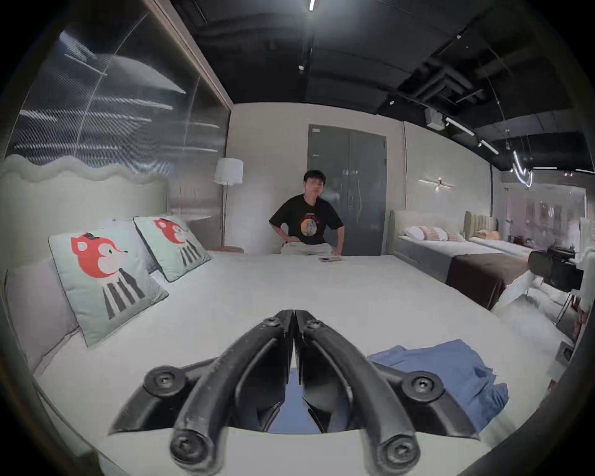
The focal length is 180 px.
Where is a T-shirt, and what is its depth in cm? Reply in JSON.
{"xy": [306, 220], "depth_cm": 161.9}
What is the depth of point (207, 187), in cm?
214.4
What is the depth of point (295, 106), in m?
2.500
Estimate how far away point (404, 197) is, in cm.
287.3
